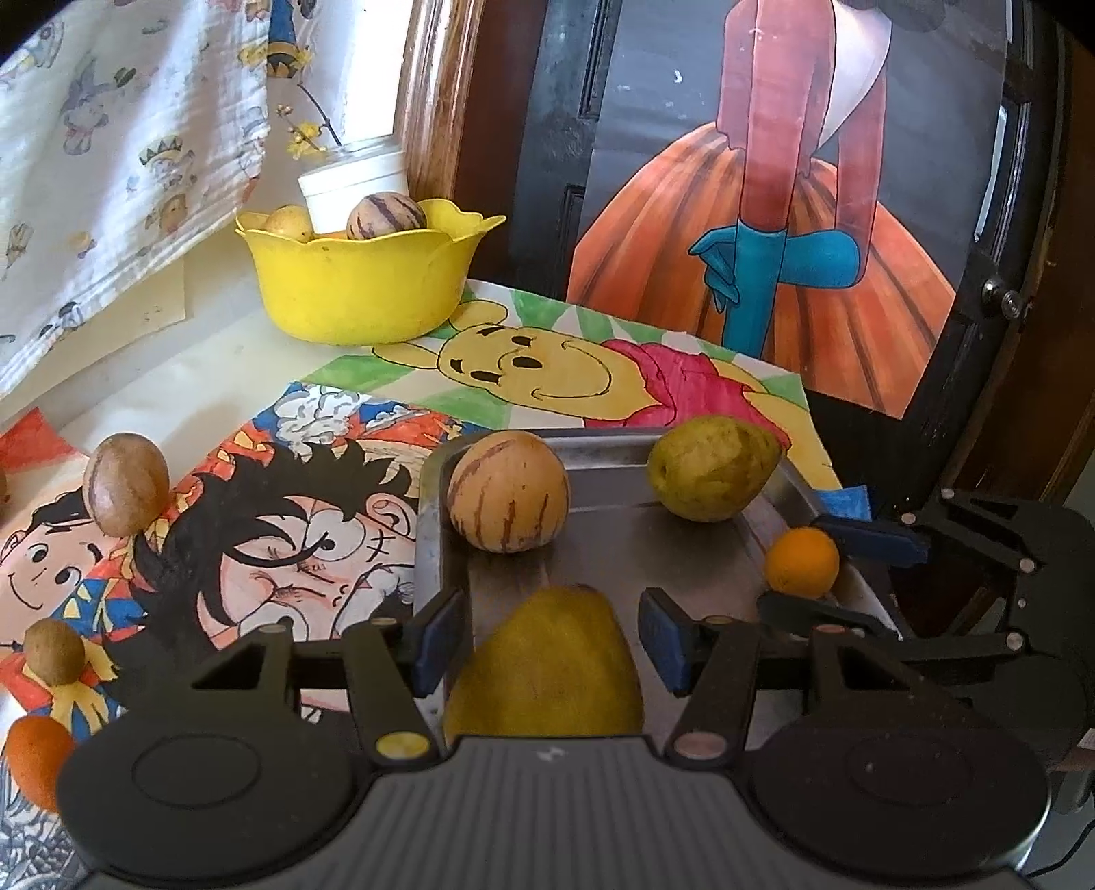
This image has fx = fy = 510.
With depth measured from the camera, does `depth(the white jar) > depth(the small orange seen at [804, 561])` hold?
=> yes
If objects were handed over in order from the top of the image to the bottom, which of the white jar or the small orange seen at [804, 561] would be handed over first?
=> the white jar
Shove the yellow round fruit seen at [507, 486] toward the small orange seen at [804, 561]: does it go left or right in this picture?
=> right
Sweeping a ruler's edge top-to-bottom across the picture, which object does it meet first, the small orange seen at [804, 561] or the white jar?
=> the white jar
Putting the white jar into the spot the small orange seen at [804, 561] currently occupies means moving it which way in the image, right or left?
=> right
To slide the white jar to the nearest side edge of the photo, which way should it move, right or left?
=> left
